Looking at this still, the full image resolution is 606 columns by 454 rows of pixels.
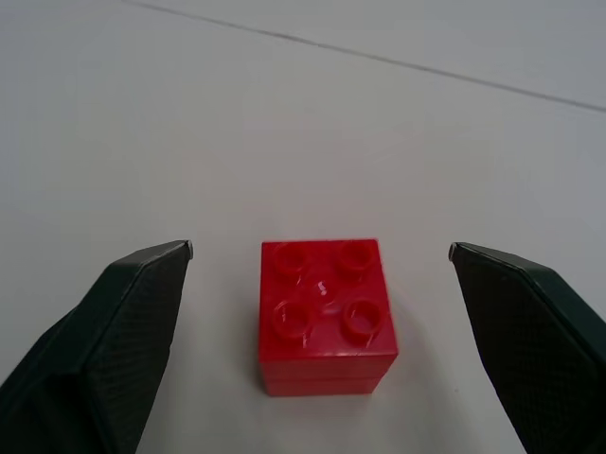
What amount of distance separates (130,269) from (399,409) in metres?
0.086

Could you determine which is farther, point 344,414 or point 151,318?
point 344,414

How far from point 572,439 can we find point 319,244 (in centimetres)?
6.7

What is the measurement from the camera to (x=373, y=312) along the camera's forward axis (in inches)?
3.76

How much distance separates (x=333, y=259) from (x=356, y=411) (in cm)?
4.8

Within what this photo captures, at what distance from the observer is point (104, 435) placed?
5.8 centimetres

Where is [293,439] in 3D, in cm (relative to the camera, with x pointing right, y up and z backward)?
(-0.2, -6.2, -10.7)

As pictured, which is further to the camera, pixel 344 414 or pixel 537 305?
pixel 344 414

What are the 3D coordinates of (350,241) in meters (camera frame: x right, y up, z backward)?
(0.014, -0.005, -0.104)

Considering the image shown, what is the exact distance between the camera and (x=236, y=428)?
0.107 m

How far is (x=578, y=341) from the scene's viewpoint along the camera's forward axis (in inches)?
2.24

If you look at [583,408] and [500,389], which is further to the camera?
[500,389]

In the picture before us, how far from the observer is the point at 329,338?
0.092m

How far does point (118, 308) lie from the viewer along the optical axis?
0.201 ft

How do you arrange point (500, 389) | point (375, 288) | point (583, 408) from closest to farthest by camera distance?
point (583, 408) → point (500, 389) → point (375, 288)

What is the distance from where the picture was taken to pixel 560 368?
6.0cm

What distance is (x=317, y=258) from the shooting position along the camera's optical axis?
0.341 feet

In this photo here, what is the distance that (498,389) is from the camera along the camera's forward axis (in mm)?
78

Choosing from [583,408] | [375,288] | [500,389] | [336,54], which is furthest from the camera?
[336,54]

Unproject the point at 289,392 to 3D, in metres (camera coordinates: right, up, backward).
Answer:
(-0.003, -0.050, -0.110)

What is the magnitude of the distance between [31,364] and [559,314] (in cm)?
8.2

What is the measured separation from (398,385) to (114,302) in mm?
87
